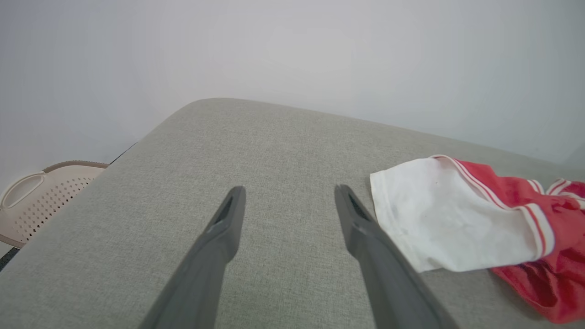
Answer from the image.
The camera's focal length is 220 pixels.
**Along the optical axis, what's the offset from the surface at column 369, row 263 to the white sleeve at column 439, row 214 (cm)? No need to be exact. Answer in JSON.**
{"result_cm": 15}

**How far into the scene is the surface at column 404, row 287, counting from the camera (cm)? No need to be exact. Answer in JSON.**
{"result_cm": 6}

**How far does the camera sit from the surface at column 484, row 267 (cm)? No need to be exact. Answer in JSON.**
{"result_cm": 18}

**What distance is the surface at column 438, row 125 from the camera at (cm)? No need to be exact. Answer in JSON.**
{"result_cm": 60}

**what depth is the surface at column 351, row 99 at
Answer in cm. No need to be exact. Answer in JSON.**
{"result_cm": 59}

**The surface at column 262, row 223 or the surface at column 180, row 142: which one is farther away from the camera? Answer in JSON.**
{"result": "surface at column 180, row 142"}

